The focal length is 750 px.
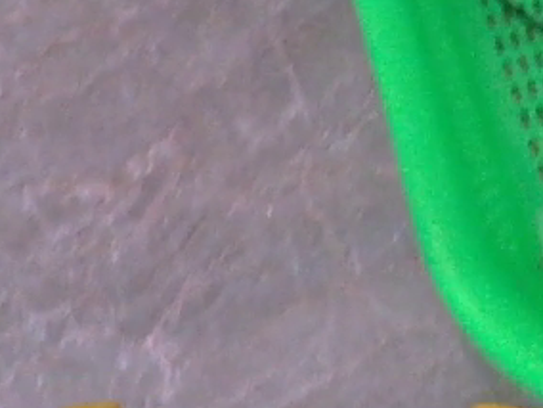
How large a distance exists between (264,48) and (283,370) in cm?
14.4

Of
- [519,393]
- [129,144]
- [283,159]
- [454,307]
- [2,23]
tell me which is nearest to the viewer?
[454,307]

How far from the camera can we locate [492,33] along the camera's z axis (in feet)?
1.016

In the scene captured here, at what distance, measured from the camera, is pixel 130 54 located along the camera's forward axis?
1.195 ft

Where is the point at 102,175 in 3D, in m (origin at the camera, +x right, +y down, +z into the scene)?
(-0.079, -0.014, 0.351)

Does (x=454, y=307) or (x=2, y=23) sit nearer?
(x=454, y=307)

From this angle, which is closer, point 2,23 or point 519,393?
point 519,393

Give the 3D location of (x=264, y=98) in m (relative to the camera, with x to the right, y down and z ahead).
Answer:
(-0.003, -0.048, 0.338)

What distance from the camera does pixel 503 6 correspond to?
0.311 meters

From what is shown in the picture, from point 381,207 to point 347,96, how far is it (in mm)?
53

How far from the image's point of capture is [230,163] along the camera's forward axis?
1.095 feet

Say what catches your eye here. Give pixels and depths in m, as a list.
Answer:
- green basket (389, 83): 0.217 m

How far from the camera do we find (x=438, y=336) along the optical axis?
11.42 inches

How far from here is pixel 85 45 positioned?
37.3cm

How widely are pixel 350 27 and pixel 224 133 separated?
0.245ft

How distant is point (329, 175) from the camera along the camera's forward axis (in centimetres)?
31.9

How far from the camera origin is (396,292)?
299mm

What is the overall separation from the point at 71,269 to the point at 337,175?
5.01 inches
